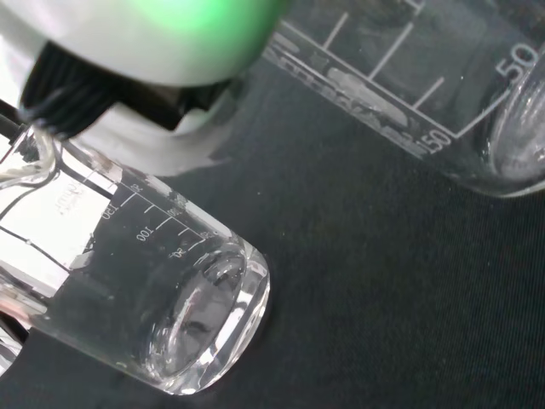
Going by depth from the camera, is the surface at (362, 161) the nearer one relative to the surface at (16, 298)? Answer: nope
Quick one: depth of the surface at (245, 198)? No need to be exact. Answer: 11 inches
What's the depth to the surface at (60, 277)? No need to be exact. Answer: 6 inches
How far off is the surface at (190, 274) from whoever took this picture? No need to be exact. Answer: 7 inches
What's the camera depth reading for the surface at (375, 318)? No need to be exact. Answer: 6 inches
